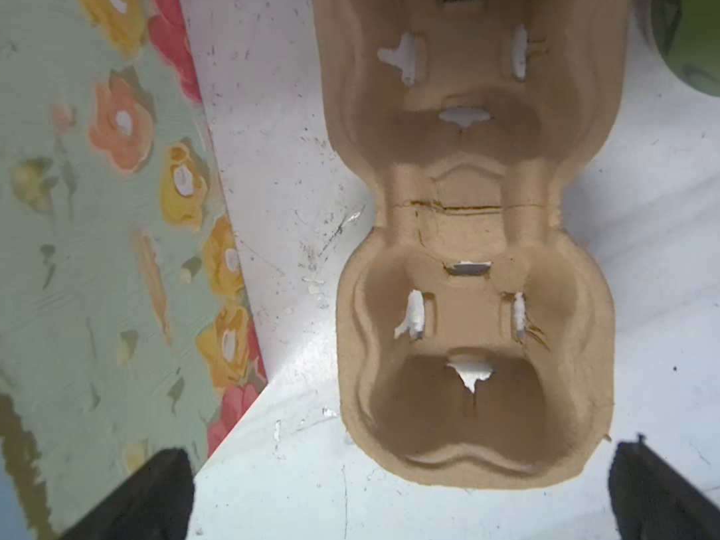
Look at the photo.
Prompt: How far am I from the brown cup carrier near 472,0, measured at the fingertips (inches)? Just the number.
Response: 6.6

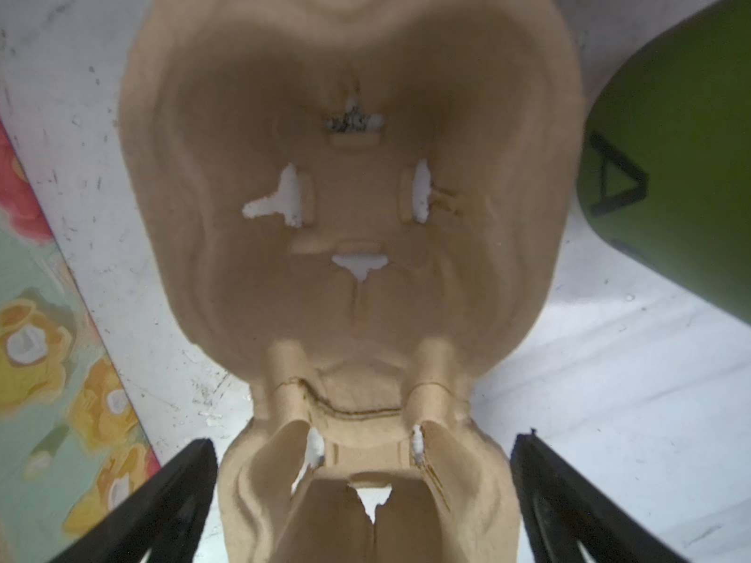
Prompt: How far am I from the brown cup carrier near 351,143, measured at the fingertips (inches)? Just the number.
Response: 3.7

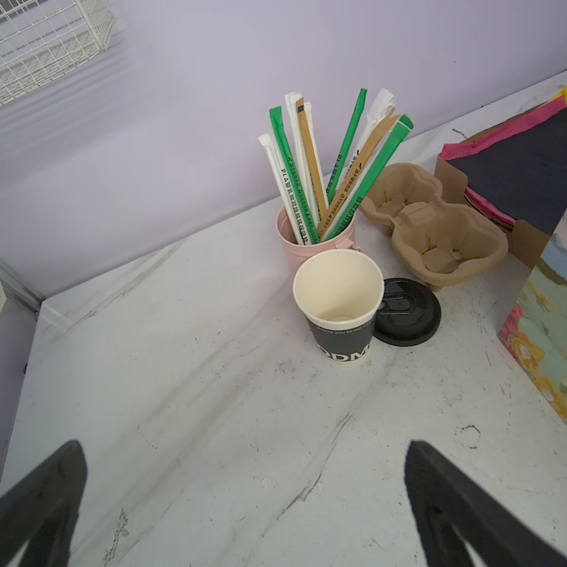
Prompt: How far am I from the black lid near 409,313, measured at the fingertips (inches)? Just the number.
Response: 13.5

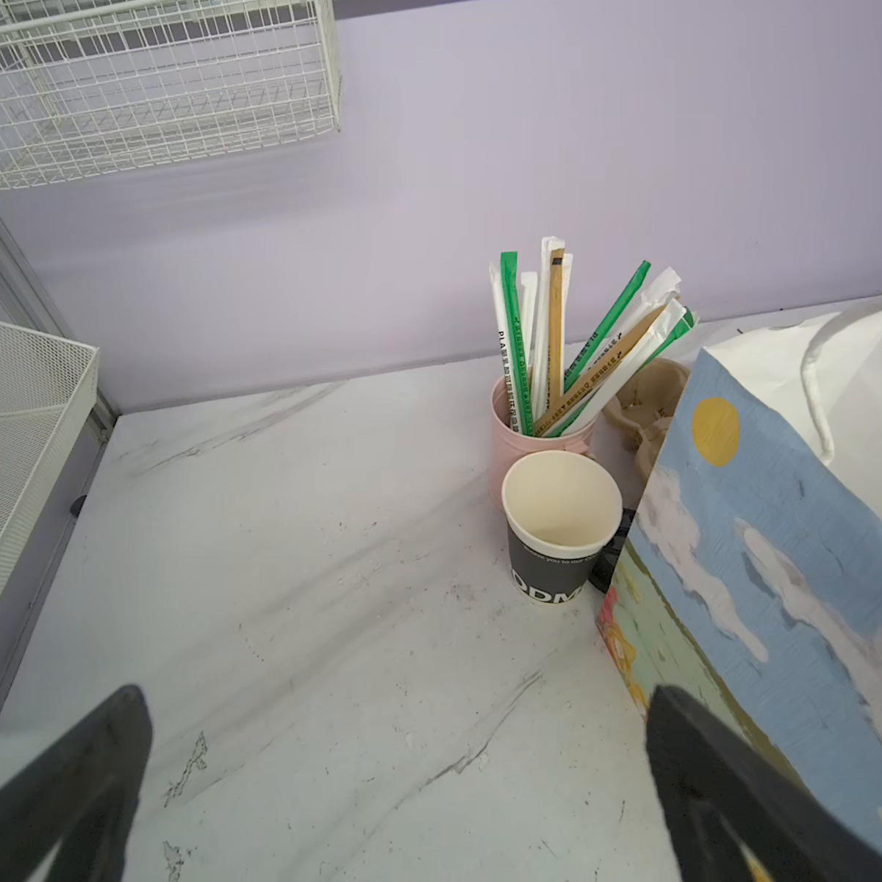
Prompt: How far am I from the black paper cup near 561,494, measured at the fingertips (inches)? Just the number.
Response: 13.6

